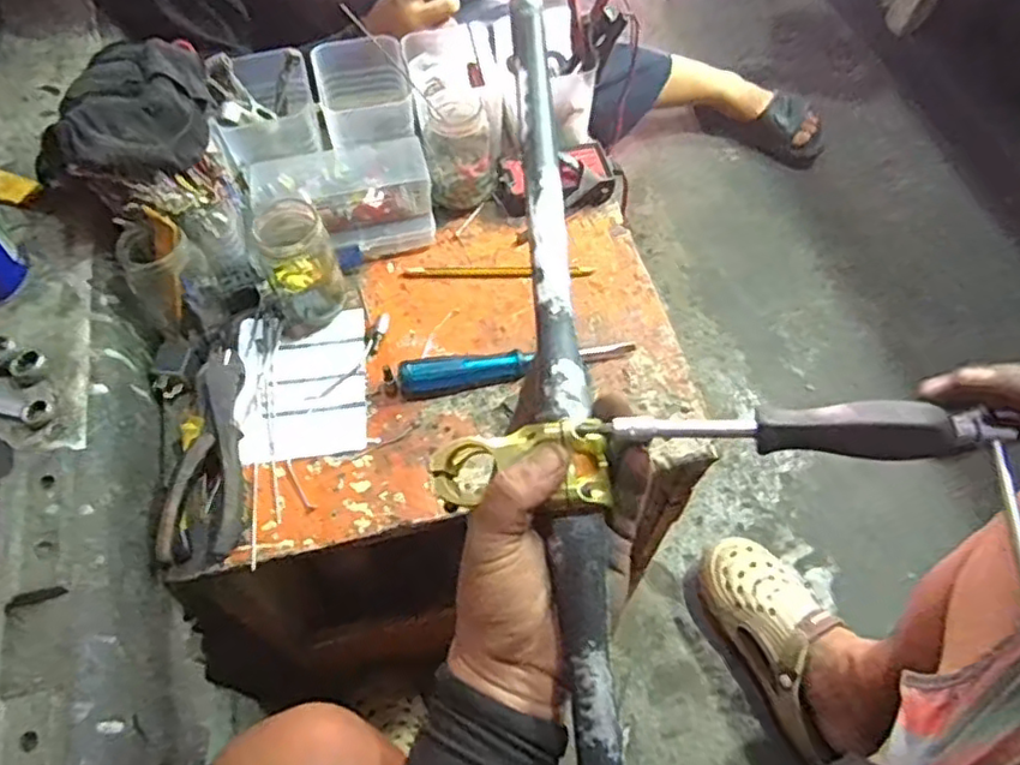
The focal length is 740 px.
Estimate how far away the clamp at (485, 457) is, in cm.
38.0
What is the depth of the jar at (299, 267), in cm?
62.4
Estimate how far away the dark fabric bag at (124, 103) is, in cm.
60.0
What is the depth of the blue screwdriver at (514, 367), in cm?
62.5
